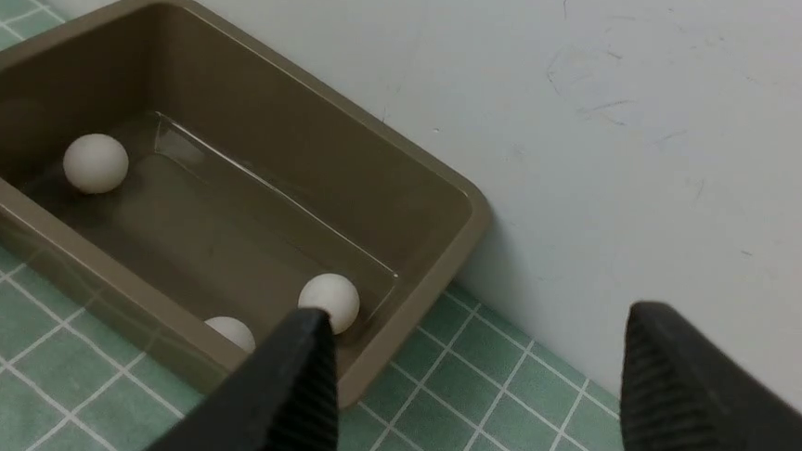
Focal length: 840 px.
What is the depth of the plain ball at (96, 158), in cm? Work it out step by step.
True span ≈ 4.2 cm
Edge pixels: (96, 134), (96, 193)
Span in the image = 193 − 134 = 59 px
Depth = focal length × true span ÷ span in the image = 840 × 4.2 ÷ 59 = 59.8 cm
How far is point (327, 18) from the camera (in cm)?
60.1
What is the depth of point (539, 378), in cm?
61.7
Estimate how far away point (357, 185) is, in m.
0.628
